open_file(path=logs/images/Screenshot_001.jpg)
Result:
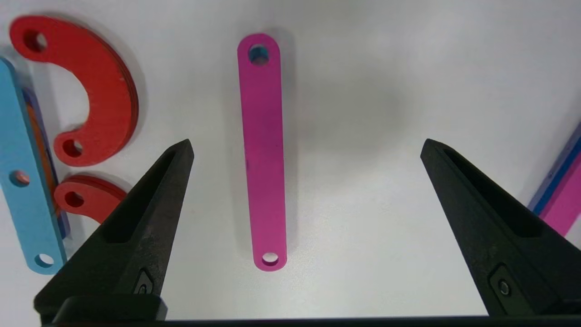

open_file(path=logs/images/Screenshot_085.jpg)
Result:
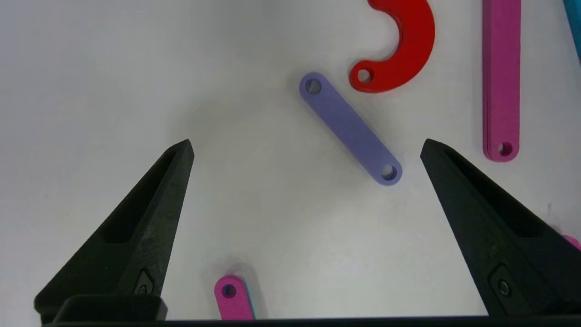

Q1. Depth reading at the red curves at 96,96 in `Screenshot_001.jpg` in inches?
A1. 5.5

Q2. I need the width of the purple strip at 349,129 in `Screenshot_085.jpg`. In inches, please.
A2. 0.7

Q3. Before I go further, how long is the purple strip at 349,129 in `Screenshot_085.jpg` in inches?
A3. 3.4

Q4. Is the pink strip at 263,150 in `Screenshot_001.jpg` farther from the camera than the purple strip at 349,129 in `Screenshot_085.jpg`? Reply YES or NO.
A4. NO

